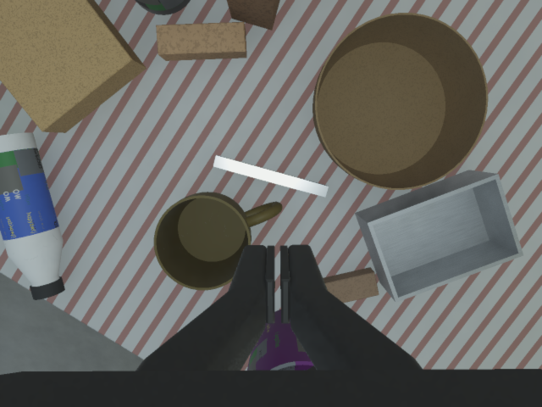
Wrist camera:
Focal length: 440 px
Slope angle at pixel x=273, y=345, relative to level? 89 deg.
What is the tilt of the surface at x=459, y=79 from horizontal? 83 deg.
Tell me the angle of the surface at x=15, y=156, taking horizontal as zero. 40 deg.
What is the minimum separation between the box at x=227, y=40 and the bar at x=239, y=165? 9.6 cm.
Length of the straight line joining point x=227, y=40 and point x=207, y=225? 18.4 cm.
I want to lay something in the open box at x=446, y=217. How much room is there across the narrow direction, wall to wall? 7.4 cm.
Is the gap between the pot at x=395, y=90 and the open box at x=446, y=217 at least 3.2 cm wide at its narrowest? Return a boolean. False
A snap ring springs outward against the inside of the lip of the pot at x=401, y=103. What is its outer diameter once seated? 14.6 cm.
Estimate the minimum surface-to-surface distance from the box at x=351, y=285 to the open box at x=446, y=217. 0.4 cm.
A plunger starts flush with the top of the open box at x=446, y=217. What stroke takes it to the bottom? 5.5 cm.
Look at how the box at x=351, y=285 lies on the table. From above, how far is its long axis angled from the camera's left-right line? 13 deg.
